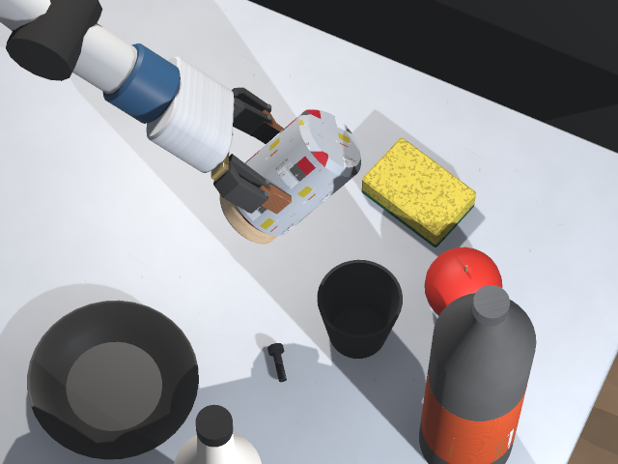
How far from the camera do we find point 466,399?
2.062m

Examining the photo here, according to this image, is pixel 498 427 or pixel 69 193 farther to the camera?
pixel 69 193

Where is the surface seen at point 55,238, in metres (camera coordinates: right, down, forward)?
(-0.246, 0.006, 2.346)

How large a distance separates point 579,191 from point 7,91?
22.78 inches

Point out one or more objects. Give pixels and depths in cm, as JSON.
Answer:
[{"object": "plate", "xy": [112, 380], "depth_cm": 227.7}, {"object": "cup", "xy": [359, 306], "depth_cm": 231.3}]

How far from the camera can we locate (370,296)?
229.4 cm

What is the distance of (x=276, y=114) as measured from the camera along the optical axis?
7.899 ft

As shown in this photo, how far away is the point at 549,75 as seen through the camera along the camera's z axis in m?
2.637

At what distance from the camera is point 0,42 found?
8.008ft

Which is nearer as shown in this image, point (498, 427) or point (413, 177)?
point (498, 427)

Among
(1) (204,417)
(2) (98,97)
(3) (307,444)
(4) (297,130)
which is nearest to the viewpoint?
(1) (204,417)

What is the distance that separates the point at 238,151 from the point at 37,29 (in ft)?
1.443

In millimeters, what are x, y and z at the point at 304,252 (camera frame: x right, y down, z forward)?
(-4, 20, 2342)

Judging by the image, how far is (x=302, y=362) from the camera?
229.2cm

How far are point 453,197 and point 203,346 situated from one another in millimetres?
282

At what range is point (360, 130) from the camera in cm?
240.1

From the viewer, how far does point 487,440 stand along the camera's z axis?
2146 millimetres

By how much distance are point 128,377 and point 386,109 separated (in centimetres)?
38.2
